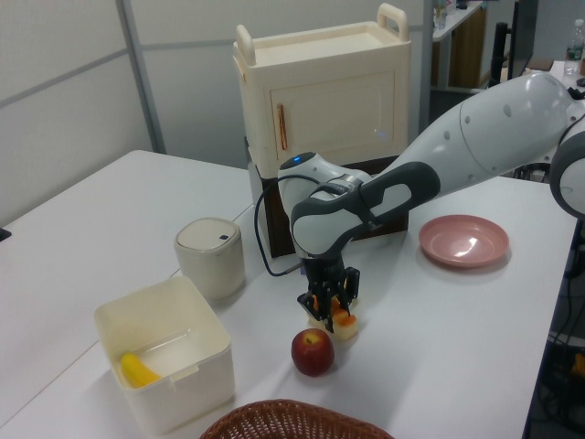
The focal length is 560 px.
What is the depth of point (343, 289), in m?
1.06
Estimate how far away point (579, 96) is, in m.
0.71
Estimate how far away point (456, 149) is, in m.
0.71
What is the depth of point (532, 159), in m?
0.70
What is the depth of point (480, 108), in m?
0.69
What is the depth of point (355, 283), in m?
1.08
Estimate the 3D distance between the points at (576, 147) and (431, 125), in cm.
20.2
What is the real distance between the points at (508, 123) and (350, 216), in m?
0.24
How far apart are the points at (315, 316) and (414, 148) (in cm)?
42.6
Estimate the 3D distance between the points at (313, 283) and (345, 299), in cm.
8.9
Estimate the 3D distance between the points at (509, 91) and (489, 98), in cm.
2.6
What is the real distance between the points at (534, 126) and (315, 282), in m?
0.49
